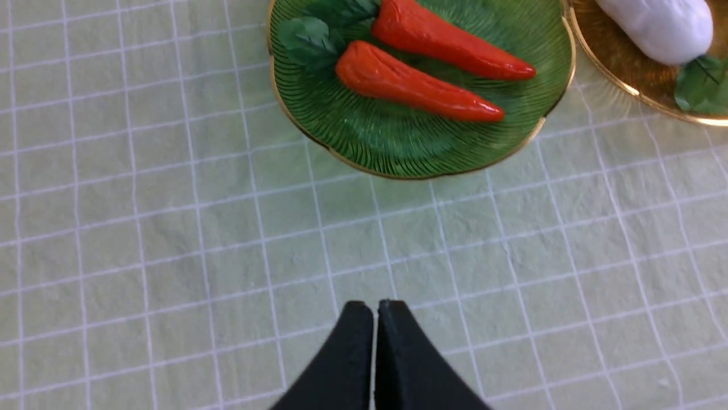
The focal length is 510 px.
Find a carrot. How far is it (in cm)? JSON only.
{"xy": [372, 73], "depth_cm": 40.8}
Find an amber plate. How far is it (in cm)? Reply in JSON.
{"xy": [643, 77], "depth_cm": 44.6}
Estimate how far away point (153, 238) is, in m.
0.410
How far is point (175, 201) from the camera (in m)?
0.418
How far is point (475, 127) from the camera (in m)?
0.434
